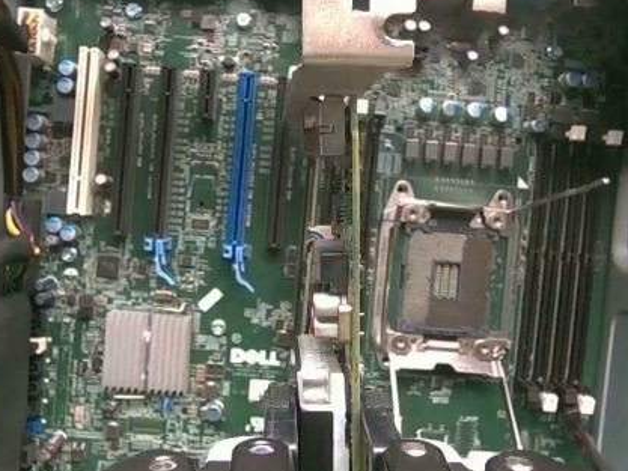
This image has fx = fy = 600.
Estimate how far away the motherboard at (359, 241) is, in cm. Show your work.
Actual span ≈ 30.3 cm
Edges: (44, 241), (606, 241)
Apparent span = 606 - 44 = 562 px
Distance = focal length * actual span / apparent span = 600 * 30.3 / 562 = 32.3 cm
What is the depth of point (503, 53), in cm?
32.2
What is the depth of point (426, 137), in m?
0.320
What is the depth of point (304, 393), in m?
0.135
